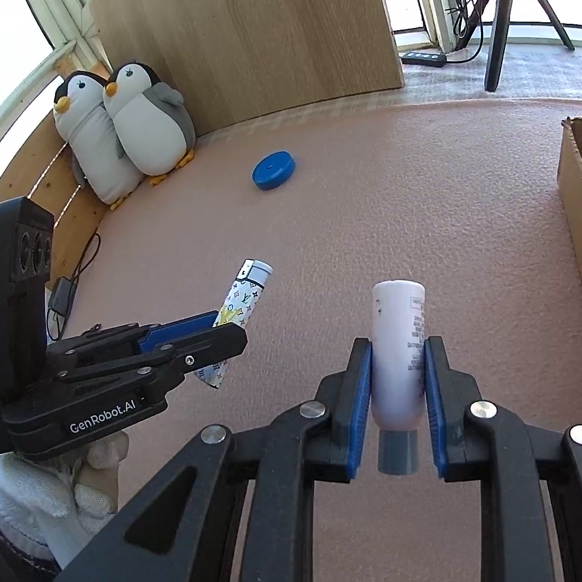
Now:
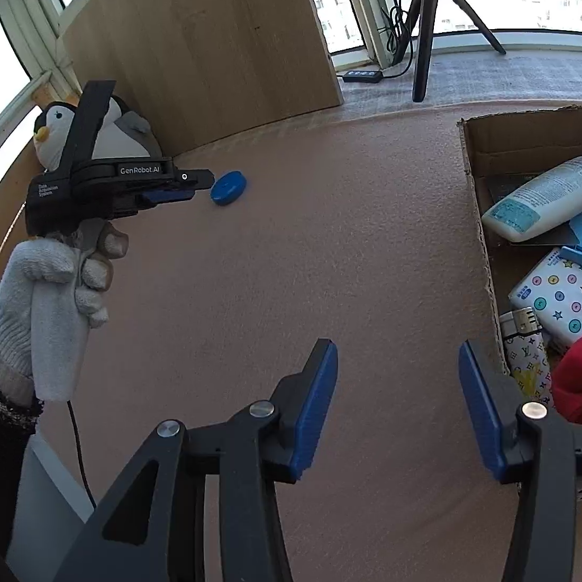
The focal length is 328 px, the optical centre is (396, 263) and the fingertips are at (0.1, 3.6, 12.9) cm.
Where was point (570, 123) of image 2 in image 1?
out of view
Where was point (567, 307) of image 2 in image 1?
out of view
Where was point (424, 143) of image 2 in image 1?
[505, 138]
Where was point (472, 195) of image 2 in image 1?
out of view
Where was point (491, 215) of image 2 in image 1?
out of view
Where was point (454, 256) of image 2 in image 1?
[551, 272]
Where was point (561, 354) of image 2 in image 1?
out of view
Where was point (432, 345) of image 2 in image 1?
[529, 374]
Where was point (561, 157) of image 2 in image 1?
out of view
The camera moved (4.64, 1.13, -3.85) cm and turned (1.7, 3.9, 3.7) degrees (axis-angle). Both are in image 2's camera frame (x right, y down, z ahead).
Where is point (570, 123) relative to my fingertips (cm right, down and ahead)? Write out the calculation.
In image 1: out of view, so can't triangulate
Depth by eye: about 22.9 cm
Right of the camera: about 14.7 cm
Down from the camera: about -11.9 cm
Offset = (right, down, depth) - fingertips = (14.7, -11.9, 22.9) - (0.1, 3.6, 12.9) = (14.6, -15.5, 10.0) cm
Would the fingertips close on that exact spot? no
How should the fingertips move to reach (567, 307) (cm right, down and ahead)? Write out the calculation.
In image 1: out of view, so can't triangulate
Depth by eye: about 17.2 cm
Right of the camera: about 10.0 cm
Down from the camera: about 2.6 cm
Offset = (right, down, depth) - fingertips = (10.0, 2.6, 17.2) - (0.1, 3.6, 12.9) = (9.9, -1.0, 4.3) cm
Would the fingertips close on that exact spot? no
